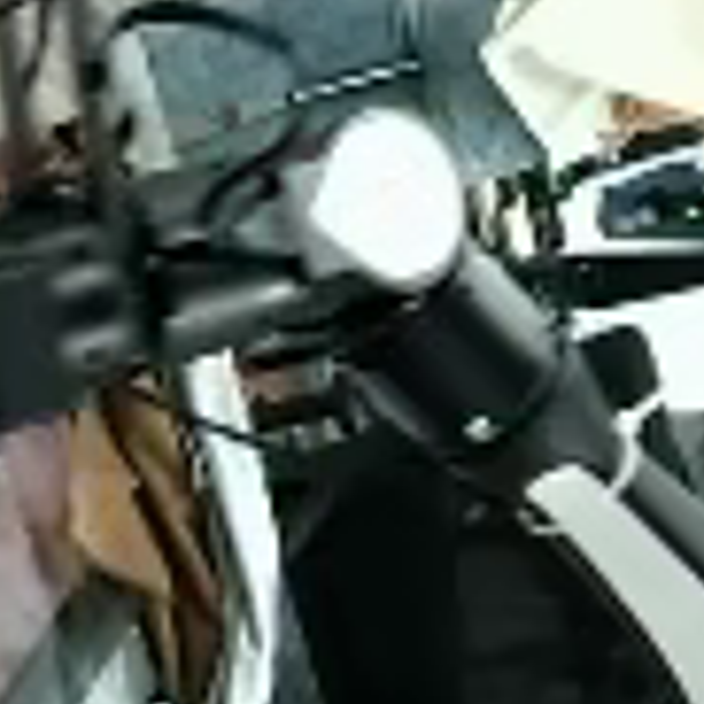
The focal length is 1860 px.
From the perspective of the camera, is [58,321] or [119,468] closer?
[58,321]

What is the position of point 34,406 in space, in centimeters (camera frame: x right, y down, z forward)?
(-8.4, 1.4, 49.2)

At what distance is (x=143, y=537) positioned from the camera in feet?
3.288

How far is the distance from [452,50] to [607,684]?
3.044ft

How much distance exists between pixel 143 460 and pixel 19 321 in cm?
51.3

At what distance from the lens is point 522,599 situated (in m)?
1.792

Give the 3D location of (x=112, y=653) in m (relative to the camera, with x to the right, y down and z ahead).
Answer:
(-0.124, 0.157, 0.957)

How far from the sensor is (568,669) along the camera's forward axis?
1781 millimetres

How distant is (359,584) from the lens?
181.9cm

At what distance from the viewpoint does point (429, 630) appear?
1810 mm

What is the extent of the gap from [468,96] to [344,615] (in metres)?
0.837

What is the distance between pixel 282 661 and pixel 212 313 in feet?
2.464

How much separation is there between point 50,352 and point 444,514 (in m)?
1.333

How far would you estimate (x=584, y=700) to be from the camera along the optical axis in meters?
1.779

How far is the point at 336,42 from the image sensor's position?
7.874ft

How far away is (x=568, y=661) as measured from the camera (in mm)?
1781

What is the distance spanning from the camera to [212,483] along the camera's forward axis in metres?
0.994

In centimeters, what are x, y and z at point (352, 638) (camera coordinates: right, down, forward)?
(0.1, 28.0, 181.7)

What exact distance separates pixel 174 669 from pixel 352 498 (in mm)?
804
